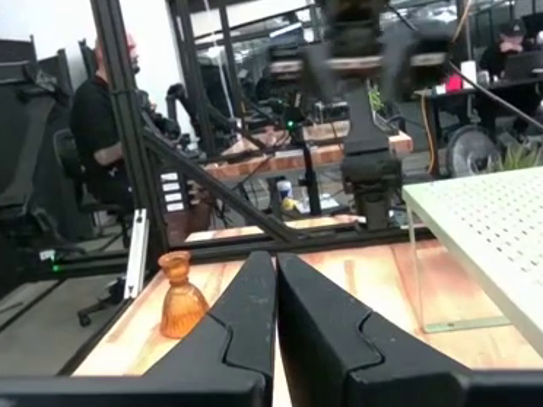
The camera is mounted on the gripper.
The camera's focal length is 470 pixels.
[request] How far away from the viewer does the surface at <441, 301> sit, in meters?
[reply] Depth: 0.53m.
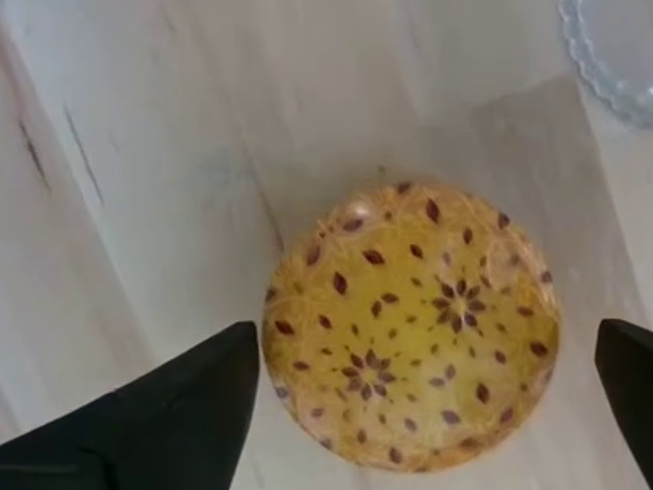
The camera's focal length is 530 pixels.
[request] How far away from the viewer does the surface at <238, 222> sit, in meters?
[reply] Depth: 0.14m.
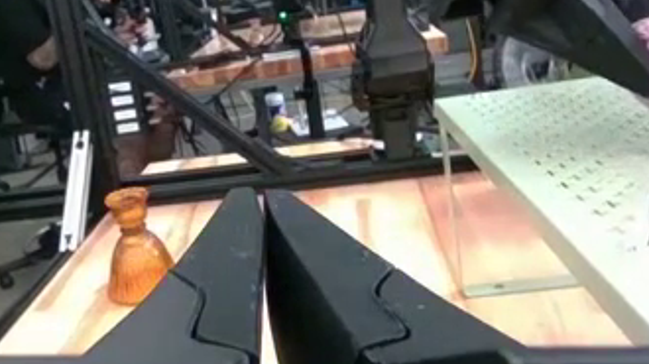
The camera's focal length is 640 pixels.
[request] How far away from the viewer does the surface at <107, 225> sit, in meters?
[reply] Depth: 0.72m.
